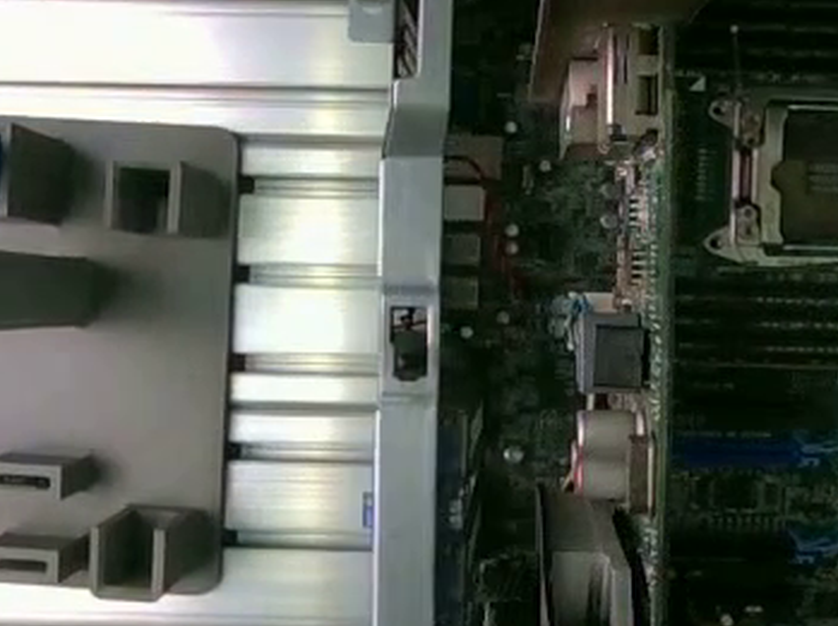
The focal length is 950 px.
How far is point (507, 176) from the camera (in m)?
0.40
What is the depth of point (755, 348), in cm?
39.9
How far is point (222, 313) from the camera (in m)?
0.42
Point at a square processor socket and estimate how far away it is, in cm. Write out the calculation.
Position in the image: (831, 159)
Endpoints: (828, 89), (828, 262)
Apparent size = 262 - 89 = 173 px
Physical size ≈ 7.2 cm
Depth = focal length × physical size / apparent size = 950 × 7.2 / 173 = 39.5 cm
